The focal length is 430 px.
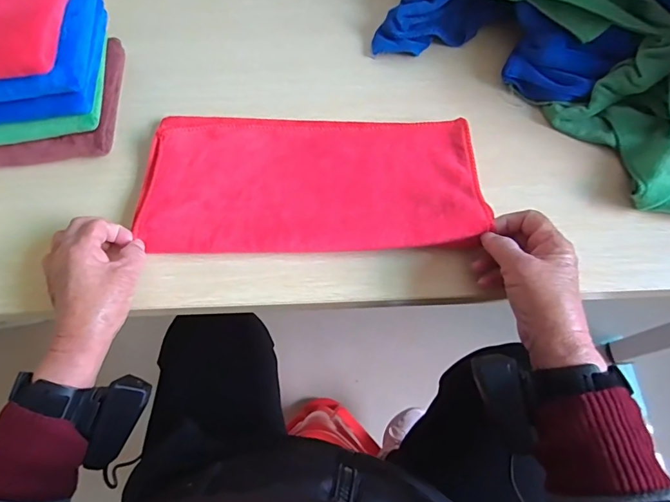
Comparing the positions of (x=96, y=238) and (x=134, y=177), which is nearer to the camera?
(x=96, y=238)

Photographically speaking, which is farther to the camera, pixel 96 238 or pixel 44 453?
pixel 96 238

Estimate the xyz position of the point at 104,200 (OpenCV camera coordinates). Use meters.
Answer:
(-0.245, -0.054, 0.438)

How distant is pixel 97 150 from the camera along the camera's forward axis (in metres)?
0.441

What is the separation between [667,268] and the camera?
1.392 ft

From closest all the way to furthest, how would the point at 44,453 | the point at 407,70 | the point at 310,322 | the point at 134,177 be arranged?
1. the point at 44,453
2. the point at 134,177
3. the point at 407,70
4. the point at 310,322

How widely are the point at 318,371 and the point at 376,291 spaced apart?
2.572 feet

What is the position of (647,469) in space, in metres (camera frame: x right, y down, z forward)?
(0.195, 0.137, 0.286)

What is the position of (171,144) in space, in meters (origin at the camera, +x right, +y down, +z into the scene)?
(-0.176, -0.114, 0.446)

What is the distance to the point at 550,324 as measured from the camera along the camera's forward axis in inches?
12.86

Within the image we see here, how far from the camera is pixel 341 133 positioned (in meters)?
0.465

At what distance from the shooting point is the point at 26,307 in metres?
0.390

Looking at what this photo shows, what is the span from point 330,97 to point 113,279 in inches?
12.53

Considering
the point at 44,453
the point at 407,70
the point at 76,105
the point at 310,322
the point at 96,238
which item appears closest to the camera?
the point at 44,453

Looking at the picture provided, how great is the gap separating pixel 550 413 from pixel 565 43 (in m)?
0.390

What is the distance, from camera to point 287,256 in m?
0.416

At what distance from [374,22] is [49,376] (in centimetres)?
53.5

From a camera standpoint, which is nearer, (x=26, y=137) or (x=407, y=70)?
(x=26, y=137)

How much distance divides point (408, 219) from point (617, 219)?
0.215m

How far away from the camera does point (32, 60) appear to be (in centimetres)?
34.0

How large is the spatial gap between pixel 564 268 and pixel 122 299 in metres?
0.356

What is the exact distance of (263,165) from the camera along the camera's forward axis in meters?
0.445

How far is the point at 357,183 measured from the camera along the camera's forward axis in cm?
43.3
